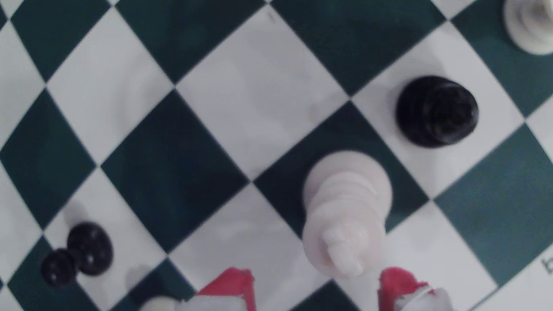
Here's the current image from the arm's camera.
The point at (252, 211) lies at roughly 146 millimetres from the camera.
In the comparison between the point at (539, 69) and the point at (34, 75), the closer to the camera is the point at (539, 69).
Checking the point at (492, 245) against the point at (36, 186), the one with less depth is the point at (492, 245).
The straight-line distance between the point at (36, 186) and the point at (252, 211) is 82 millimetres.
In this photo, of the point at (16, 135) and the point at (443, 33), the one closer to the camera is the point at (443, 33).
